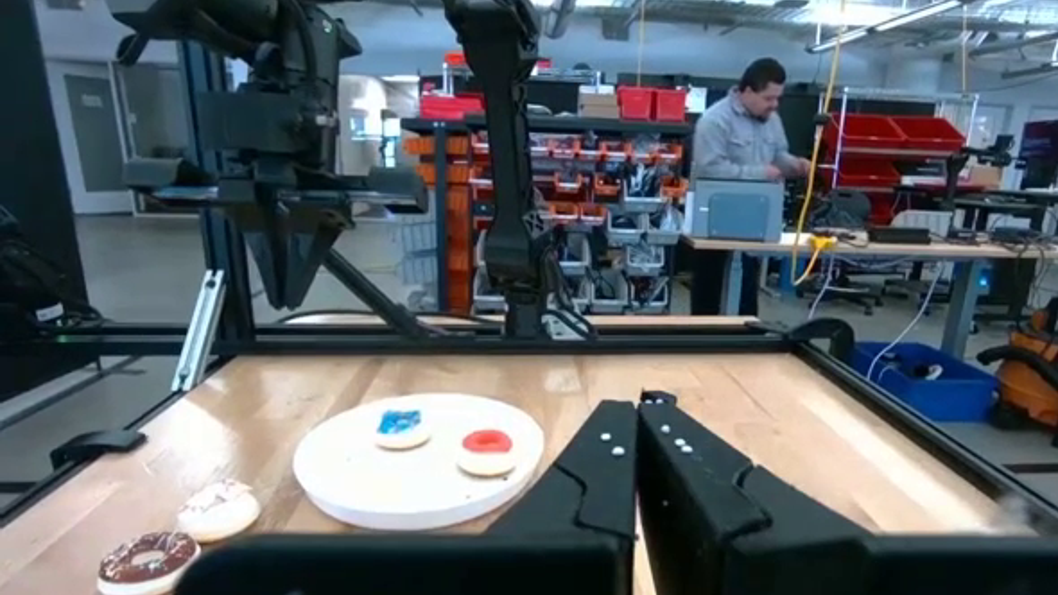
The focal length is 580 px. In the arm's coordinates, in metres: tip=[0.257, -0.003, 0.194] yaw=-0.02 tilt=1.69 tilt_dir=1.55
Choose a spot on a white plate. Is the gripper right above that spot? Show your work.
White plate: at (377, 488)
Where the gripper would land: below the image
Gap right in the image ≈ -0.154 m
Gap up in the image ≈ 0.281 m
Image right, in the arm's axes = (cos(yaw), sin(yaw)) = (cos(-0.02), sin(-0.02)) = (1.000, -0.020)
Image up, in the arm's axes = (-sin(yaw), cos(yaw)) = (0.020, 1.000)
Move = gap right · image right + gap up · image up = -0.154 · (1.000, -0.020) + 0.281 · (0.020, 1.000) = (-0.148, 0.284) m
Target = tip + move = (0.257, -0.003) + (-0.148, 0.284) = (0.109, 0.281) m
Distance to move = √((-0.148)² + 0.284²) = 0.320 m
Lined up (within 0.02 m)? 0.320 ≥ 0.02, so no
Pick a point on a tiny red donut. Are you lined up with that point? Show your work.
Tiny red donut: at (485, 439)
Where the gripper would land: below the image
Gap right in the image ≈ -0.082 m
Gap up in the image ≈ 0.332 m
Image right, in the arm's axes = (cos(yaw), sin(yaw)) = (cos(-0.02), sin(-0.02)) = (1.000, -0.020)
Image up, in the arm's axes = (-sin(yaw), cos(yaw)) = (0.020, 1.000)
Move = gap right · image right + gap up · image up = -0.082 · (1.000, -0.020) + 0.332 · (0.020, 1.000) = (-0.075, 0.334) m
Target = tip + move = (0.257, -0.003) + (-0.075, 0.334) = (0.182, 0.331) m
Distance to move = √((-0.075)² + 0.334²) = 0.342 m
Lined up (within 0.02 m)? 0.342 ≥ 0.02, so no
